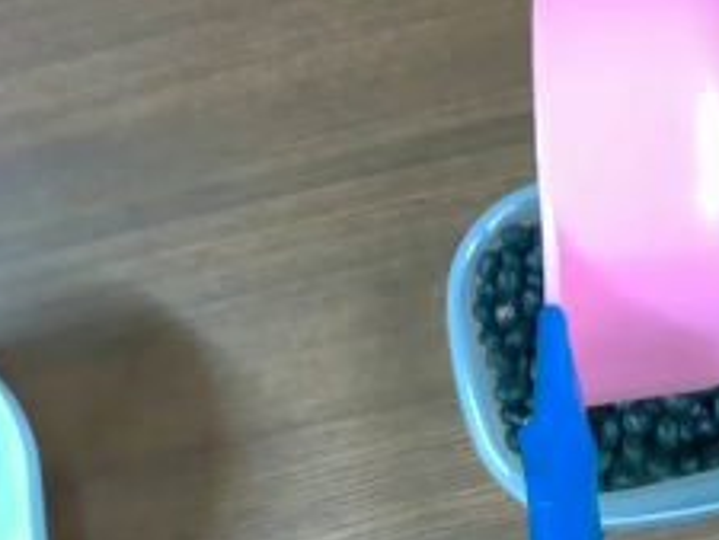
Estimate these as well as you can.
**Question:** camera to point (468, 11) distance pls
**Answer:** It's 46.2 centimetres away.

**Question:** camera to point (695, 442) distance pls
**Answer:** It's 32.2 centimetres away.

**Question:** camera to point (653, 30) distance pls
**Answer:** It's 13.0 centimetres away.

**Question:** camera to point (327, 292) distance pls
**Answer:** It's 43.5 centimetres away.

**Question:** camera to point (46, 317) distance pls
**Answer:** It's 46.4 centimetres away.

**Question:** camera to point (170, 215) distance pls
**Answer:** It's 46.6 centimetres away.

